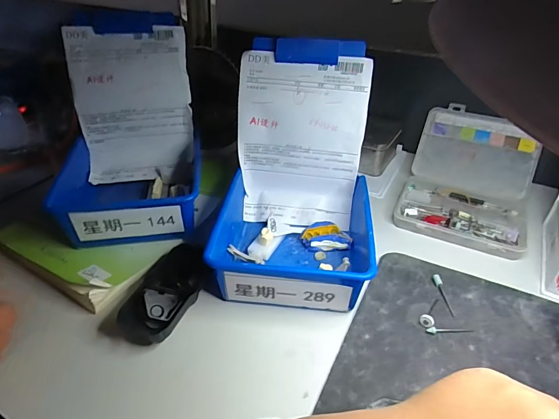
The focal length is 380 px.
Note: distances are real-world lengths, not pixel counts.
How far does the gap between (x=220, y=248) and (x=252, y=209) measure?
11.0 centimetres

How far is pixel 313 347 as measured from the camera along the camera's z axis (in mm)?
343

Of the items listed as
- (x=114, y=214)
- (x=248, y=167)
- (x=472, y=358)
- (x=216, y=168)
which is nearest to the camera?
(x=472, y=358)

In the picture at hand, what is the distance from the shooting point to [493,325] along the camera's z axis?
1.177 ft

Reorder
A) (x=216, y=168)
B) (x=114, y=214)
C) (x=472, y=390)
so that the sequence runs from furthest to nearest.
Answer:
1. (x=216, y=168)
2. (x=114, y=214)
3. (x=472, y=390)

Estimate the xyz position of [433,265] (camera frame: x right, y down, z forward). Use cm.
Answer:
(17.2, 6.3, 41.9)

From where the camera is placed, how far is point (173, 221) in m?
0.41

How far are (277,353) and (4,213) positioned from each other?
1.333ft

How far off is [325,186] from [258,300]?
177 mm

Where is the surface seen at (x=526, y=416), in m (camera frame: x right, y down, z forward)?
(0.108, 0.090, 0.164)

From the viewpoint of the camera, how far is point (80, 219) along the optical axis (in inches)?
15.43

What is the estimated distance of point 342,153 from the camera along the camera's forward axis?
0.45m

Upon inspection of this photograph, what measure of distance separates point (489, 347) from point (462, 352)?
0.03 metres

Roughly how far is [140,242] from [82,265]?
0.202 feet

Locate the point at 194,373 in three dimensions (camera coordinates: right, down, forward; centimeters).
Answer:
(-7.3, 14.2, 32.4)

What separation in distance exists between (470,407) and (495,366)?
188 millimetres

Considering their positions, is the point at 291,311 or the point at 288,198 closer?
the point at 291,311

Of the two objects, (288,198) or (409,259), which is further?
(288,198)

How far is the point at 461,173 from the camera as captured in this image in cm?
53.8

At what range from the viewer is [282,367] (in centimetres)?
33.0

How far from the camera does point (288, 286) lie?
35.5cm

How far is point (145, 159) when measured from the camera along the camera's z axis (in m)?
0.52

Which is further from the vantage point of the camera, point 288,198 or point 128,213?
point 288,198
